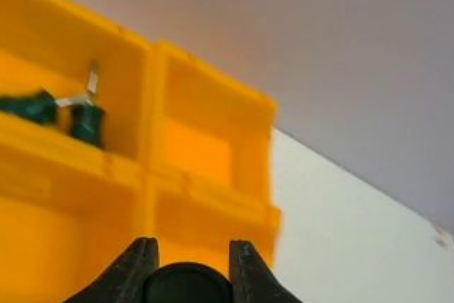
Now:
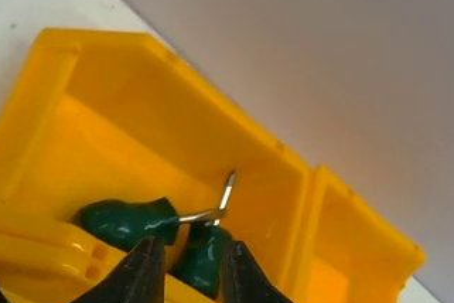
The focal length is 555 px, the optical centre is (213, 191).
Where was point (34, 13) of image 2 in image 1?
out of view
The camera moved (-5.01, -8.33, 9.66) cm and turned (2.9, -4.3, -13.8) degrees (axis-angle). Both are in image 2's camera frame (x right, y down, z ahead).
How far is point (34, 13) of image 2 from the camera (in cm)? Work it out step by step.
Same point in image 1: out of view, so can't triangulate
Depth by eye ≈ 32.5 cm
